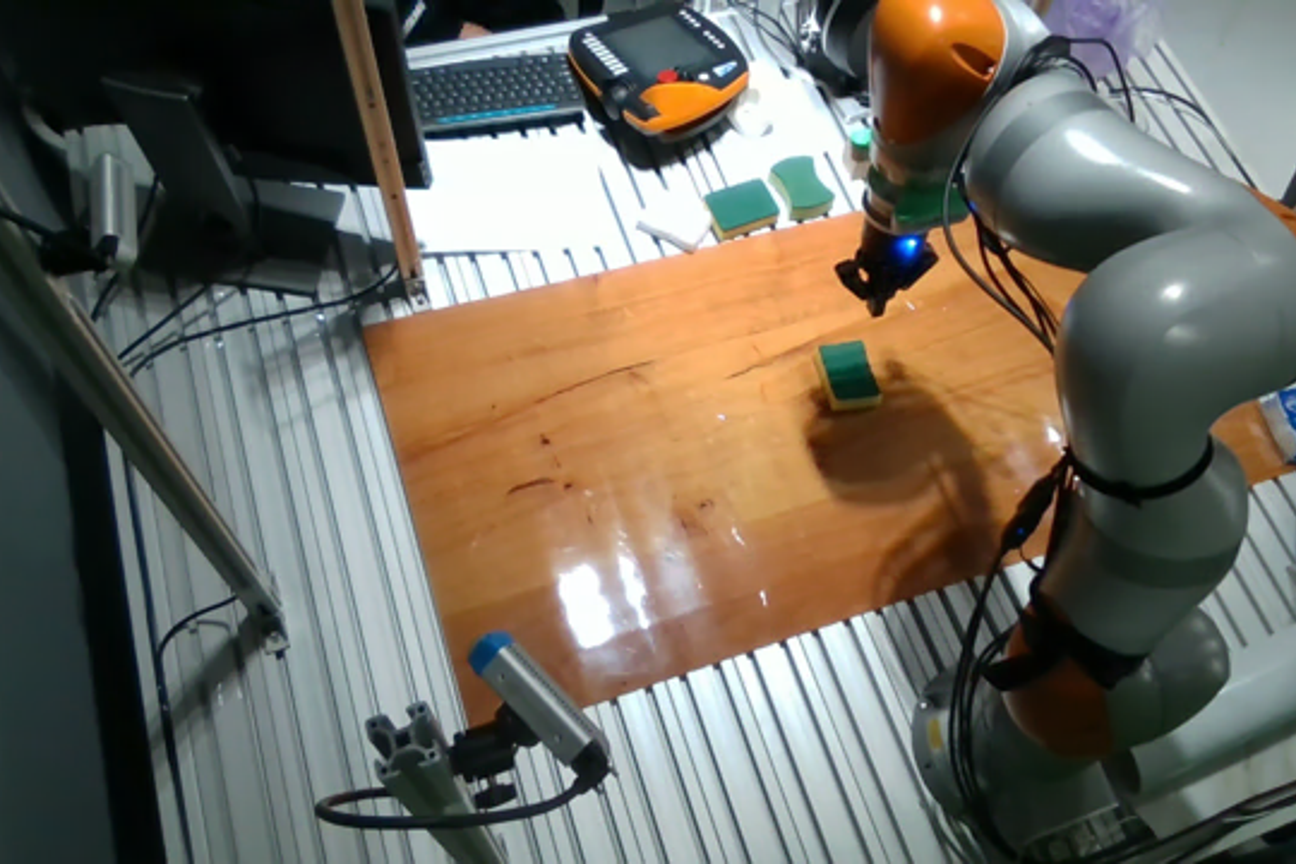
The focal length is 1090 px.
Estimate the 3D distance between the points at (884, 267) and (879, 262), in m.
0.009
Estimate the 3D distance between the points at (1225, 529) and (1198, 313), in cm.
20.3
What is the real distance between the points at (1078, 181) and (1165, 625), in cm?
36.3
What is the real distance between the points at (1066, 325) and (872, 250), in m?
0.472
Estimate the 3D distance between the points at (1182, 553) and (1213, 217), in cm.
25.4
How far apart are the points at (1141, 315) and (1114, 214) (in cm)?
14.5
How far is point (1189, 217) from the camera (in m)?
0.804
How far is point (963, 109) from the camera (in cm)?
101.5
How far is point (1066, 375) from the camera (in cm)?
77.9
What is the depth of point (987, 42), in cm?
97.8
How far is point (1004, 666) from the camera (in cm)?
97.9
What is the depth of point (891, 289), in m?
1.301
